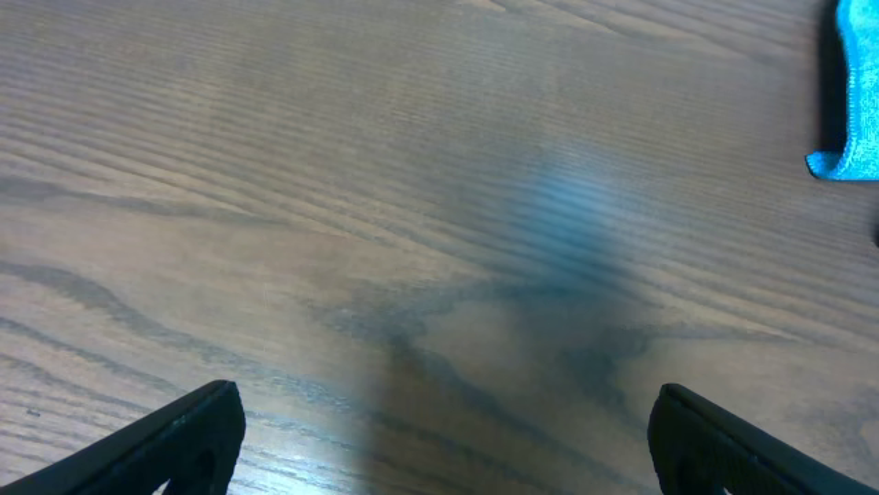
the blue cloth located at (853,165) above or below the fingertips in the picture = above
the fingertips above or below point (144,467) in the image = above
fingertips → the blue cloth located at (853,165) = 11 in
